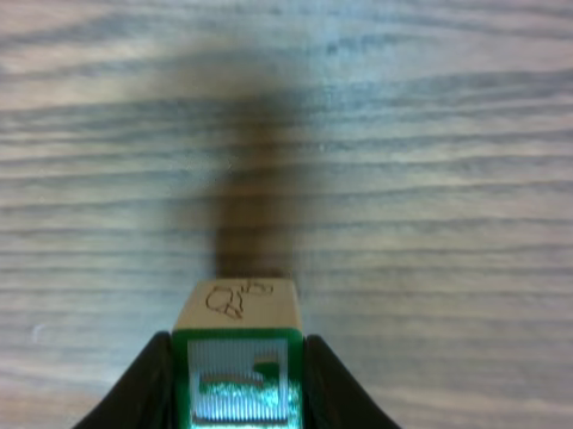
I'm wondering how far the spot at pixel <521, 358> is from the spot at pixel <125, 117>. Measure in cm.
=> I'd say 15.8 cm.
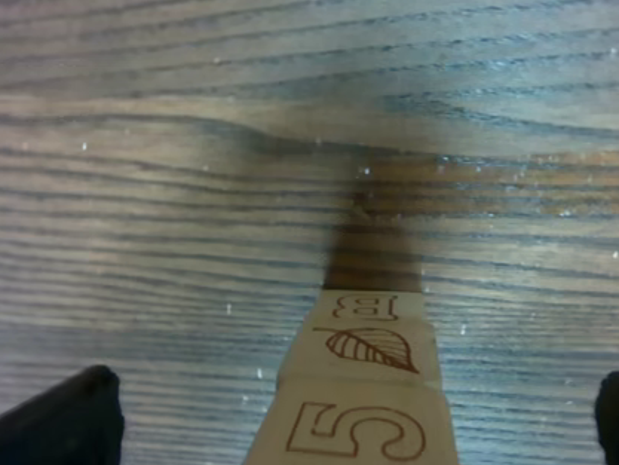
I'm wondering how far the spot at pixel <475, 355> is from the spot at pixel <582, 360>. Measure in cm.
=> I'd say 3.2 cm.
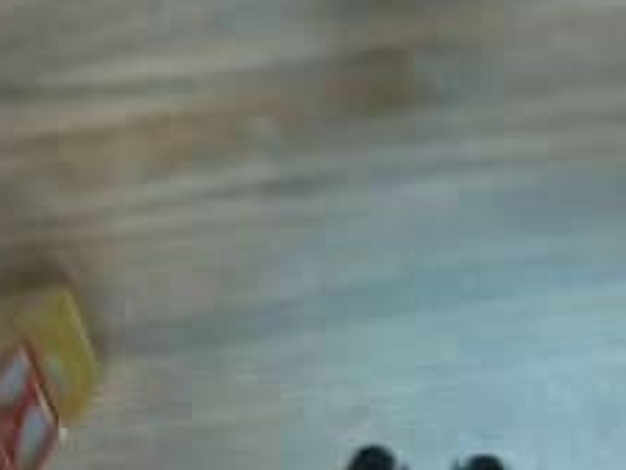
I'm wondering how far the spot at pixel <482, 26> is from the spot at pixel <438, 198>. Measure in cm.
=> I'd say 4.6 cm.
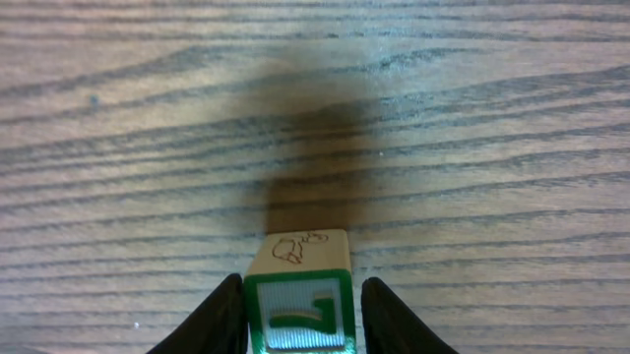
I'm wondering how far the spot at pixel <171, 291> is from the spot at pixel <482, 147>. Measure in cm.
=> I'd say 12.5 cm.
